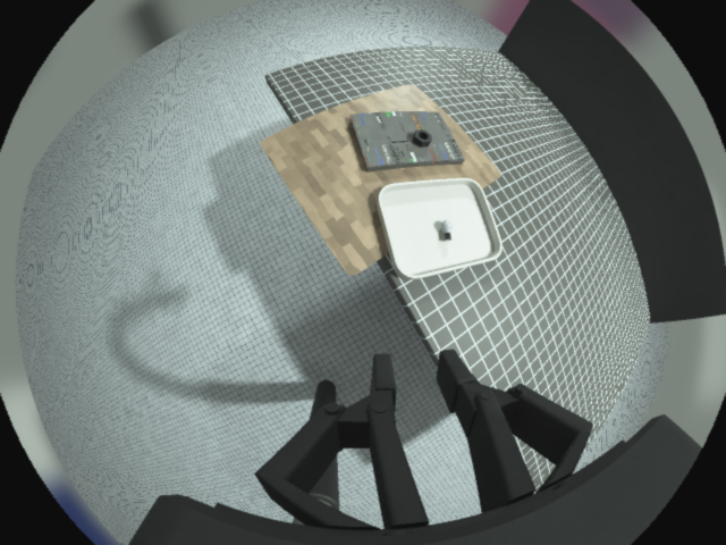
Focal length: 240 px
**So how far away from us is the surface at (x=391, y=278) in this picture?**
14.4 inches

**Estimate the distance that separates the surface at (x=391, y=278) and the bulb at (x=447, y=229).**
4.8 inches

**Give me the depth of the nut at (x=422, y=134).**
15.6 inches

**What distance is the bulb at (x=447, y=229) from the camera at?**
14.5 inches

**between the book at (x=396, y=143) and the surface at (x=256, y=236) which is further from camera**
the surface at (x=256, y=236)

